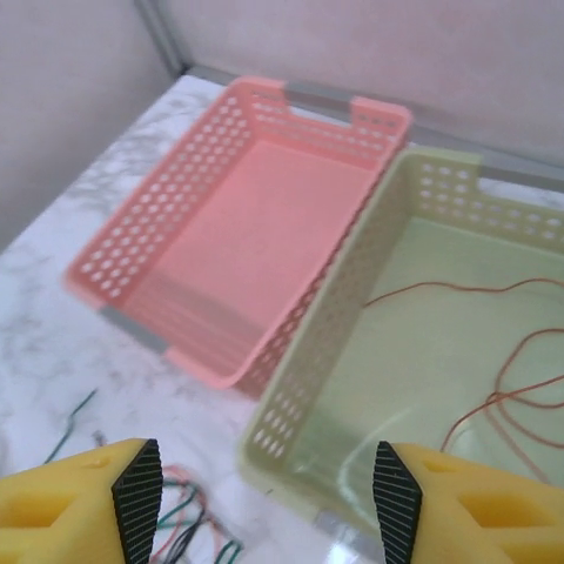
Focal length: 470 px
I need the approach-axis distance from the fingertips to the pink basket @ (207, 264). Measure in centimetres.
37.6 centimetres
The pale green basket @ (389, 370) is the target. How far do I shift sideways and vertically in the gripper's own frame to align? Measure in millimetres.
Right 98 millimetres; down 155 millimetres
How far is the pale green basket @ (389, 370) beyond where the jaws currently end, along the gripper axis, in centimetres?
24.2 centimetres
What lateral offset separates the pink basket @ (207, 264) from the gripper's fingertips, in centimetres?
Left 6.4 centimetres
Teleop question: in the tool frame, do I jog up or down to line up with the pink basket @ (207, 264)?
Down
